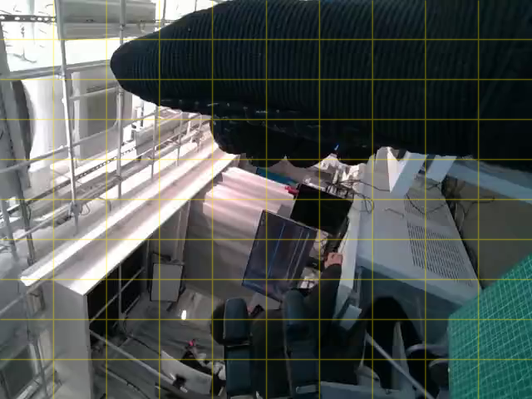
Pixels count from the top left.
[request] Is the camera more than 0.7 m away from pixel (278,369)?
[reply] Yes.
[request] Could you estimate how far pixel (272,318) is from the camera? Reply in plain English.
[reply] About 1.43 m.
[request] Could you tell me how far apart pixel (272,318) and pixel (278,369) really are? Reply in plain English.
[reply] Around 0.20 m.
